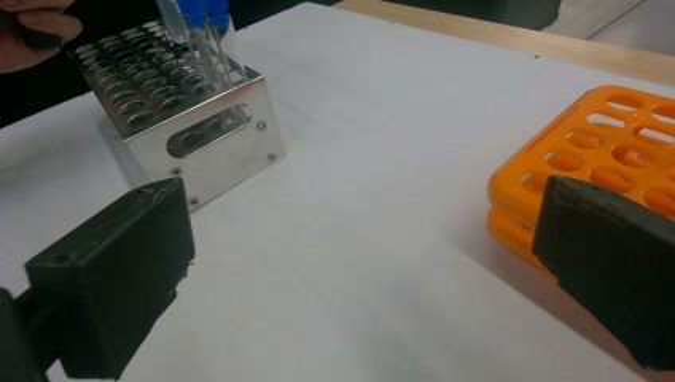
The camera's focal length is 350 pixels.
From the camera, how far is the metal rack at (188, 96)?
About 23.8 cm.

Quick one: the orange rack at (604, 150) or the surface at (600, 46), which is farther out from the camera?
The surface at (600, 46).

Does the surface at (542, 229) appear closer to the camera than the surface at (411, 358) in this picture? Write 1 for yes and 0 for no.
1

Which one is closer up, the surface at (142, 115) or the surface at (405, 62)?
The surface at (142, 115).

